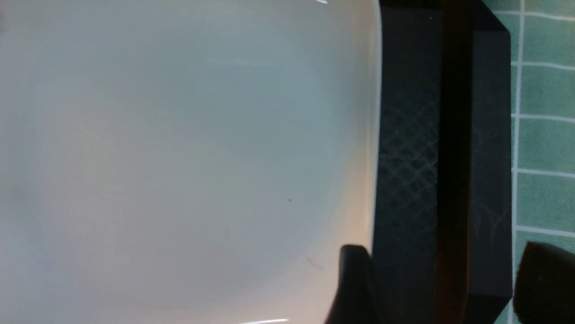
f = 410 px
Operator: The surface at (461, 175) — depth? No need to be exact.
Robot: about 26 cm
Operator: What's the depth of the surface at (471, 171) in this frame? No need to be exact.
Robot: about 25 cm
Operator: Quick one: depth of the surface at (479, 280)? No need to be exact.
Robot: about 24 cm
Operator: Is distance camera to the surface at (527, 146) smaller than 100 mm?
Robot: no
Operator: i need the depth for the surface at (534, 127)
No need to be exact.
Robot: about 29 cm
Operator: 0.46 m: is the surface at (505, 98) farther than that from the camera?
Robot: no
